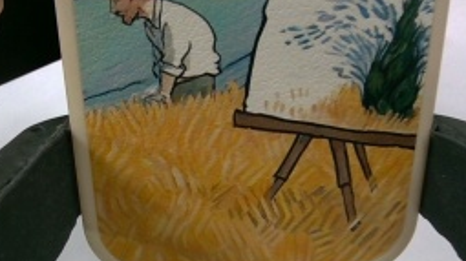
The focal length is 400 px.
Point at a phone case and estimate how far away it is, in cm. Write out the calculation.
Position in the image: (251, 0)
Endpoints: (66, 83), (435, 83)
Apparent size = 435 − 66 = 369 px
True size ≈ 7.2 cm
Depth = focal length × true size / apparent size = 400 × 7.2 / 369 = 7.8 cm
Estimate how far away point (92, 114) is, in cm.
7.8
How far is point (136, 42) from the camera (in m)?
0.074
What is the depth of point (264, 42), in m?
0.074
